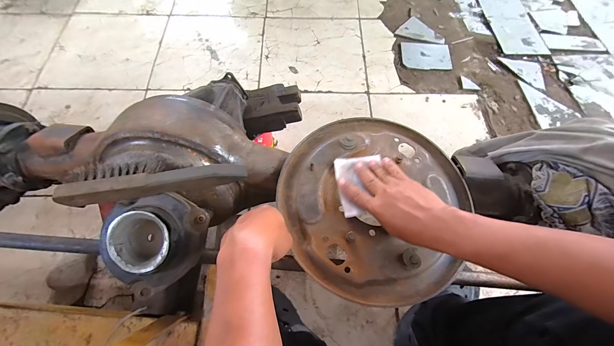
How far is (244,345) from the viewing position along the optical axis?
20.4 cm

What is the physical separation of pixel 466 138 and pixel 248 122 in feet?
2.340

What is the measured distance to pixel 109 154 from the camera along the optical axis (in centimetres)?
39.0

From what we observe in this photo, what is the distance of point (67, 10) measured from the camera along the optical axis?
0.962 m

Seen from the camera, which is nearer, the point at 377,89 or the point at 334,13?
the point at 377,89

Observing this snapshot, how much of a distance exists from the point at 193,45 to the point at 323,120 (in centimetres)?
56.5

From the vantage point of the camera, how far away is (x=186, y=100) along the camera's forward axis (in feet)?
1.352

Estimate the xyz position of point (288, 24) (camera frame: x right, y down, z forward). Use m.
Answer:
(-0.075, -0.590, 1.022)

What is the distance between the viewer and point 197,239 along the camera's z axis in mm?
354

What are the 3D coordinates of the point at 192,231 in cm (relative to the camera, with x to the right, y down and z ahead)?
(-15.7, 8.0, 35.2)

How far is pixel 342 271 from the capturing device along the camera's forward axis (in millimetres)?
362

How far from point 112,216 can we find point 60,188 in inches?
2.52

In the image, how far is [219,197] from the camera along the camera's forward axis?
41.7 cm

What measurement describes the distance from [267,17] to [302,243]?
0.980 m

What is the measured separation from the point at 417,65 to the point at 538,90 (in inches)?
16.83

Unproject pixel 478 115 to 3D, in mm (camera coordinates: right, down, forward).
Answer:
(595, -200, 893)

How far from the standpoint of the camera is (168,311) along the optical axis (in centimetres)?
51.9

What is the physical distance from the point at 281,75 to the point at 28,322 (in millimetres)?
888

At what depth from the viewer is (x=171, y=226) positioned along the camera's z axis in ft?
1.116

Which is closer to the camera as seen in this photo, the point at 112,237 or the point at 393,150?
the point at 112,237

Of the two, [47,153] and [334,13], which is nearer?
[47,153]

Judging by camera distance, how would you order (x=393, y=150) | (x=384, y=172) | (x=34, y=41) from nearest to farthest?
1. (x=384, y=172)
2. (x=393, y=150)
3. (x=34, y=41)

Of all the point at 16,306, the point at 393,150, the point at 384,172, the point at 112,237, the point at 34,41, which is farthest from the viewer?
the point at 34,41
